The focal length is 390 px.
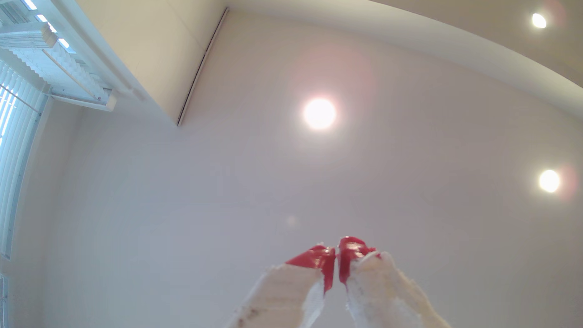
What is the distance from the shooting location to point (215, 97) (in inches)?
29.73

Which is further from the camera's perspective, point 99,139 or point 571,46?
point 99,139

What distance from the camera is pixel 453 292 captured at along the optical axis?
608 millimetres

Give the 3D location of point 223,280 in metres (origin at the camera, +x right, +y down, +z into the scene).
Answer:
(-0.128, 0.215, 0.675)

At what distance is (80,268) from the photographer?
2.382ft

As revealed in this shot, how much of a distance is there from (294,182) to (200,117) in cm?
23.2

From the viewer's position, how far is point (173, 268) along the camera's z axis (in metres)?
0.69

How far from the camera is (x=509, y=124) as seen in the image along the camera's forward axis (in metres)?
0.66

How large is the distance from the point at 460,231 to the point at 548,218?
213mm

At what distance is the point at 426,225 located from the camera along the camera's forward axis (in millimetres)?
644

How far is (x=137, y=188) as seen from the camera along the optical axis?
29.20 inches

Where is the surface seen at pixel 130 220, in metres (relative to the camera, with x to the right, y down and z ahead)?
(-0.336, 0.116, 0.729)

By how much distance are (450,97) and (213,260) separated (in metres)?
0.55

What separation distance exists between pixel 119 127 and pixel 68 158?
179 mm

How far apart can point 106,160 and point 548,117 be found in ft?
3.21

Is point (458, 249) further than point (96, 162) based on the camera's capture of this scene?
No

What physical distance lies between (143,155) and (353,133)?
0.43 m

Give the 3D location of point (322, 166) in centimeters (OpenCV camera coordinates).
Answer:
(5.6, 0.4, 69.3)

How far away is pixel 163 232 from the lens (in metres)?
0.71

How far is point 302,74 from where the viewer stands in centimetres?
73.8
